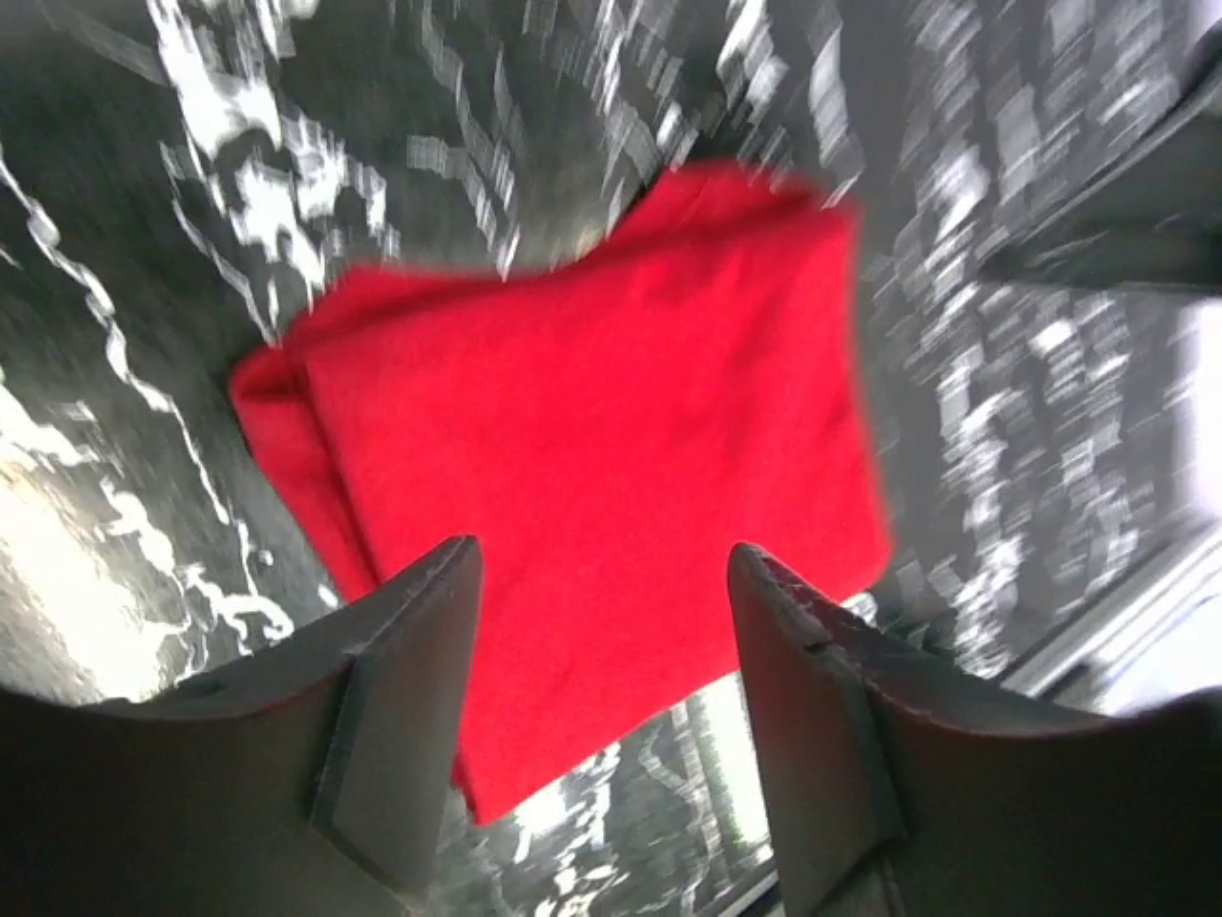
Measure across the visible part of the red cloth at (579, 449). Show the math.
Real size ≈ 25.8 cm
Opposite edges: (344, 593), (853, 282)
Size in the image = sqrt((853 - 344)^2 + (593 - 282)^2) = 596 px
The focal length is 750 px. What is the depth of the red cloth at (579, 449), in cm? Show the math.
Distance = focal length * real size / size in the image = 750 * 25.8 / 596 = 32.5 cm
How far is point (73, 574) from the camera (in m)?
0.244
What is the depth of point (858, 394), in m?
0.370
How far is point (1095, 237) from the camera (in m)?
0.257
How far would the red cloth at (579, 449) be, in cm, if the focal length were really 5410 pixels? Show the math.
Distance = focal length * real size / size in the image = 5410 * 25.8 / 596 = 234.2 cm
